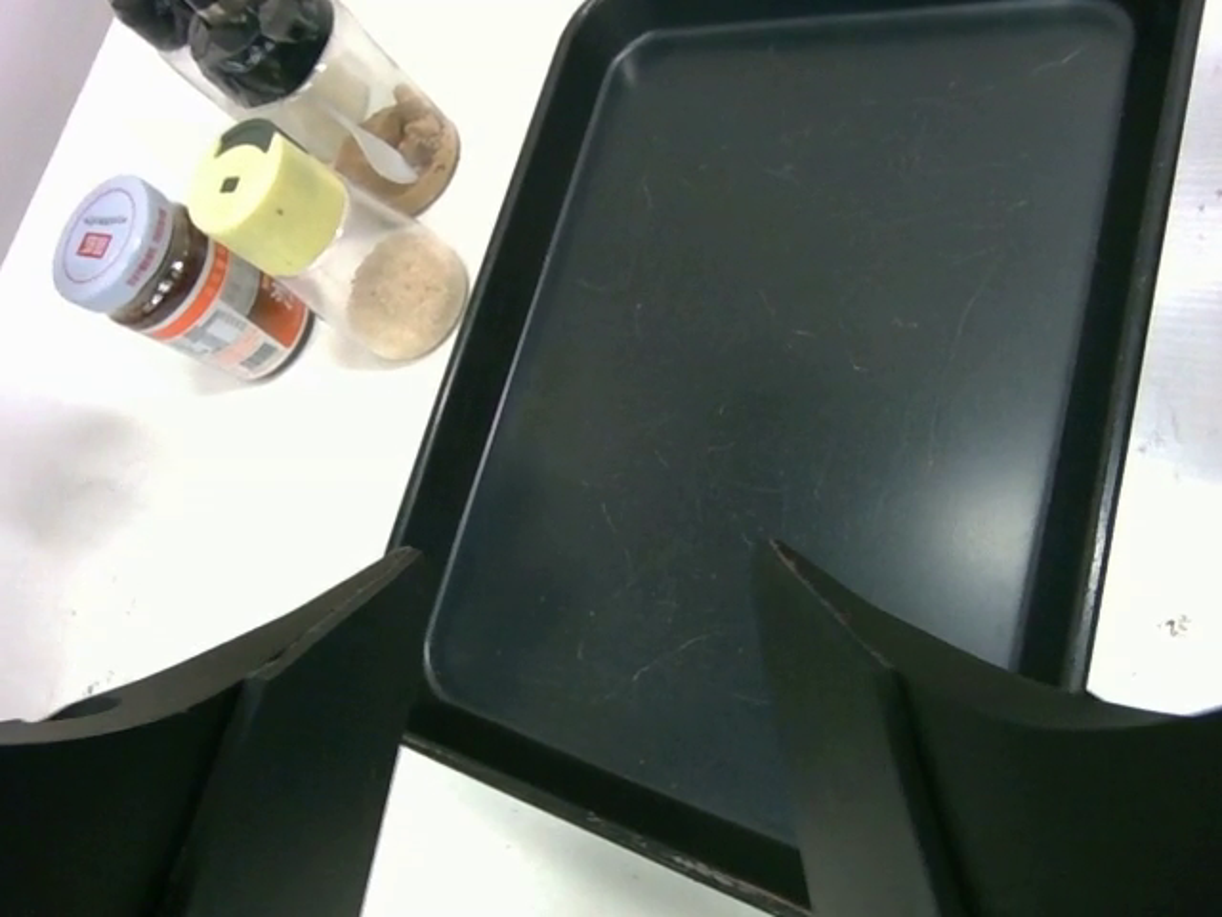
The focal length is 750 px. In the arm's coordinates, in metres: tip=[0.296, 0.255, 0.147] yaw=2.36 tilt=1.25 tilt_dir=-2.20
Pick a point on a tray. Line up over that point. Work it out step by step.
Tray: pixel (812, 295)
Going straight down, the gripper lands at: (752, 635)
Gap right in the image: about 0.034 m
Gap up in the image: about 0.124 m
Image right, in the arm's axes = (cos(yaw), sin(yaw)) = (cos(2.36), sin(2.36)) = (-0.710, 0.704)
Image up, in the arm's axes = (-sin(yaw), cos(yaw)) = (-0.704, -0.710)
Move = gap right * image right + gap up * image up = 0.034 * (-0.710, 0.704) + 0.124 * (-0.704, -0.710) = (-0.111, -0.064) m
New position = tip + move = (0.296, 0.255) + (-0.111, -0.064) = (0.185, 0.191) m
Distance to move = sqrt((-0.111)^2 + (-0.064)^2) = 0.128 m
Lined up before moving (within 0.02 m)? 0.128 >= 0.02, so no
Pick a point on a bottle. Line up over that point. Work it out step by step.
Bottle: pixel (134, 262)
Going straight down, the gripper lands at: (752, 635)
Gap right in the image: about -0.221 m
Gap up in the image: about 0.154 m
Image right, in the arm's axes = (cos(yaw), sin(yaw)) = (cos(2.36), sin(2.36)) = (-0.710, 0.704)
Image up, in the arm's axes = (-sin(yaw), cos(yaw)) = (-0.704, -0.710)
Move = gap right * image right + gap up * image up = -0.221 * (-0.710, 0.704) + 0.154 * (-0.704, -0.710) = (0.048, -0.265) m
New position = tip + move = (0.296, 0.255) + (0.048, -0.265) = (0.344, -0.010) m
Distance to move = sqrt(0.048^2 + (-0.265)^2) = 0.269 m
Lined up before moving (within 0.02 m)? 0.269 >= 0.02, so no
